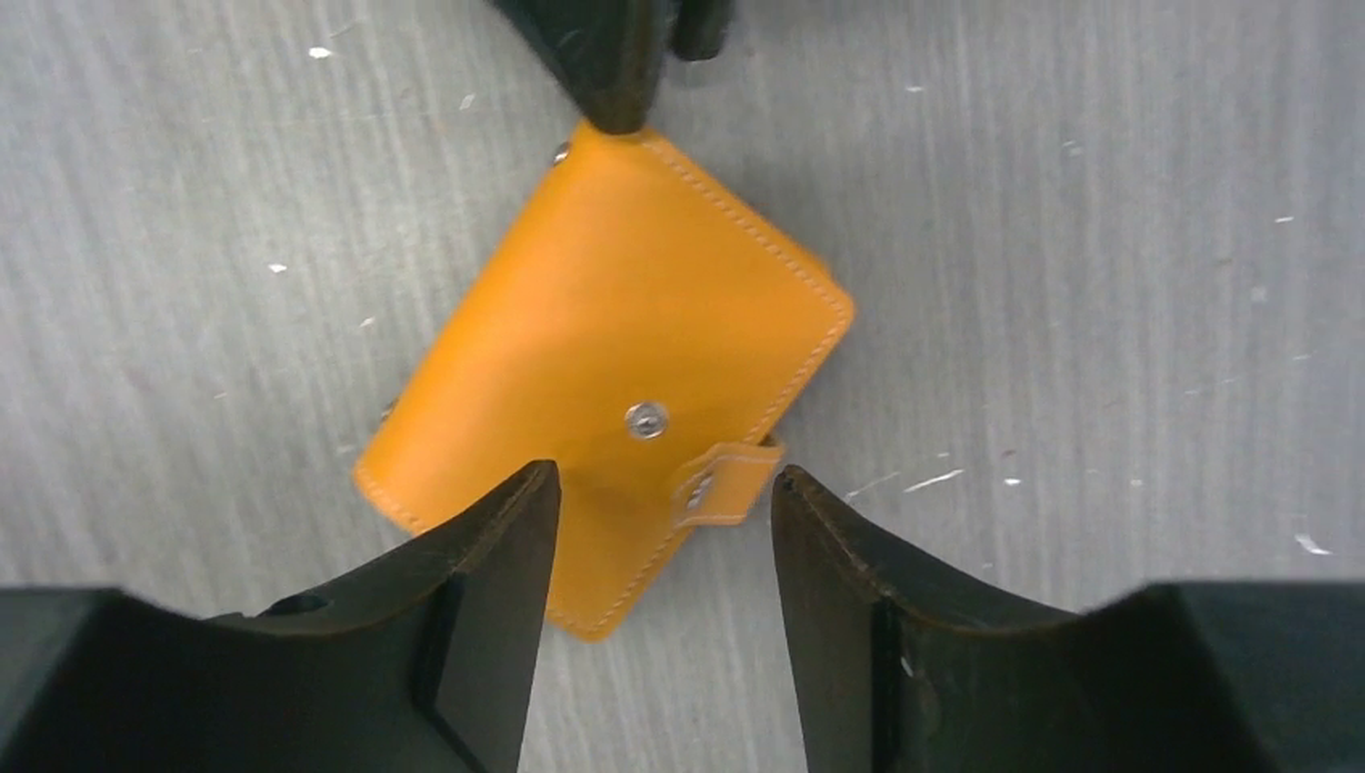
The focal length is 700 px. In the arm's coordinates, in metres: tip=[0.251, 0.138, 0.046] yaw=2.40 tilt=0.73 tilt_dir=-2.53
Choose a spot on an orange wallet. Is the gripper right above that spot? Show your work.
Orange wallet: at (651, 321)
Going straight down, the gripper lands at: (650, 463)
Offset right in the image ≈ 0.000 m
Offset up in the image ≈ 0.033 m
Image right, in the arm's axes = (cos(yaw), sin(yaw)) = (cos(2.40), sin(2.40)) = (-0.737, 0.675)
Image up, in the arm's axes = (-sin(yaw), cos(yaw)) = (-0.675, -0.737)
Move = offset right × image right + offset up × image up = 0.000 × (-0.737, 0.675) + 0.033 × (-0.675, -0.737) = (-0.022, -0.024) m
Target = tip + move = (0.251, 0.138) + (-0.022, -0.024) = (0.229, 0.114) m
Distance to move = √((-0.022)² + (-0.024)²) = 0.033 m
Lined up (within 0.02 m)? 0.033 ≥ 0.02, so no
